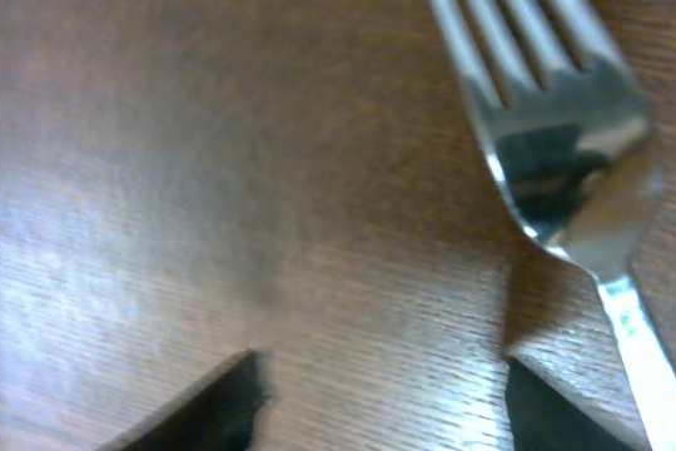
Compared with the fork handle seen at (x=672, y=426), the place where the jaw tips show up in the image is higher.
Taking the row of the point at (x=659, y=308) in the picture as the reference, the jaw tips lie below it.
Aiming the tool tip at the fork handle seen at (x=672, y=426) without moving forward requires 7.3 centimetres to the right and 1.6 centimetres down.
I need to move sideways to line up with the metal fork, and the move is 3.4 centimetres to the right.
